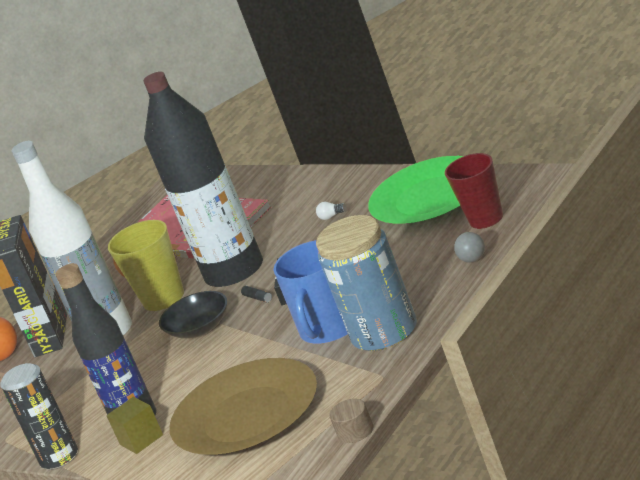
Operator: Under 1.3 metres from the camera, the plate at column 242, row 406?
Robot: Nope.
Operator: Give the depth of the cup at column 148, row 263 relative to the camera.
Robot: ~2.92 metres.
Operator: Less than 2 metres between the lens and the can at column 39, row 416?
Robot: Nope.
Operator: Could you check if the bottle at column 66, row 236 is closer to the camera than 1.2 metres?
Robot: Nope.
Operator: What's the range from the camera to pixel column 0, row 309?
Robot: ~5.18 metres.
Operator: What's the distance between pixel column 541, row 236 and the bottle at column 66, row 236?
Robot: ~0.80 metres.
